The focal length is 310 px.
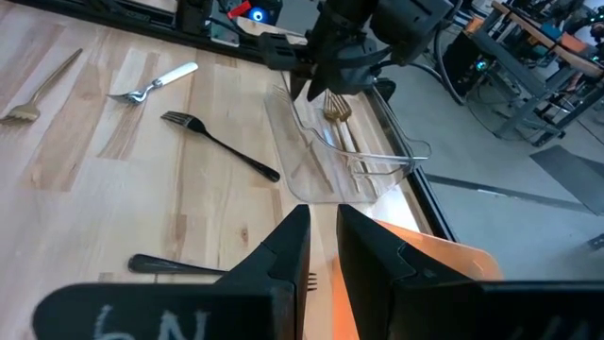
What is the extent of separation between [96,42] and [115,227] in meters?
0.324

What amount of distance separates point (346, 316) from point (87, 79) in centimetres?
43.3

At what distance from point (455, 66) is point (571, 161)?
1.503 m

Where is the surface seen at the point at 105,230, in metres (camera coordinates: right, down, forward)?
(-0.182, 0.060, 0.283)

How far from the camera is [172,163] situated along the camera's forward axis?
0.360m

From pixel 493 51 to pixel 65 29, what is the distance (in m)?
3.448

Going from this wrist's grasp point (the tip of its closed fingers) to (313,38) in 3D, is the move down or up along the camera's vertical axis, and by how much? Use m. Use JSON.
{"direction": "up", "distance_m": 0.183}

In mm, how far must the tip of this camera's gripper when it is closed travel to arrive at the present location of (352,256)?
24

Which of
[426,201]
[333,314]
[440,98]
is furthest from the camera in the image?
[440,98]

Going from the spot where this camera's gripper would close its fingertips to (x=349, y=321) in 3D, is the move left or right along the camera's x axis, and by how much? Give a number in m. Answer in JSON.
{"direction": "right", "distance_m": 0.039}

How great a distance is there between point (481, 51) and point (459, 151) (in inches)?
45.78

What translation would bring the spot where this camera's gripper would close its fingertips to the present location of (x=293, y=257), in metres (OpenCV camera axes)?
(-0.012, 0.002, -0.041)

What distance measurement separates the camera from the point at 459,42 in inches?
122.02

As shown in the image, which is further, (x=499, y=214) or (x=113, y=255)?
(x=499, y=214)

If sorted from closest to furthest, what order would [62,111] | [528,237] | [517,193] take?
1. [62,111]
2. [528,237]
3. [517,193]

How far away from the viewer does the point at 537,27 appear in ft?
8.796

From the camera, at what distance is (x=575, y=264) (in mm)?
1966

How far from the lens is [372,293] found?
0.074 metres

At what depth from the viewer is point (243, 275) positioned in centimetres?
6.1

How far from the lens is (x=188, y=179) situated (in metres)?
0.353

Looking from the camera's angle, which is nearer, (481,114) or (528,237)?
(528,237)

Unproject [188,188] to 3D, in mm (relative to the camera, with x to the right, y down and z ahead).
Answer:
(-127, 25, 345)

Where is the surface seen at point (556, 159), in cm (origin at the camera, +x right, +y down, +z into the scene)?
(249.2, -7.0, 295.8)

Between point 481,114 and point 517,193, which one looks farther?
point 481,114

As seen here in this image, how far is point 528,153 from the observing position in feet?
9.495

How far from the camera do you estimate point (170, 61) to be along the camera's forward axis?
0.490 metres

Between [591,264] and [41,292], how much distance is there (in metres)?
2.839
